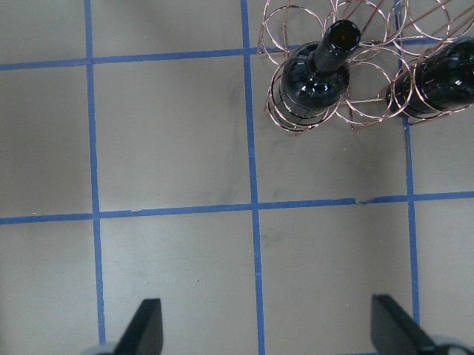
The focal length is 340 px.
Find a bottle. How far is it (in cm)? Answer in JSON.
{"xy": [315, 77], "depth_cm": 34.2}
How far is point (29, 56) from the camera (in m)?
0.525
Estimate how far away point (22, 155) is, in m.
0.525
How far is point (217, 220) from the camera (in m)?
0.522
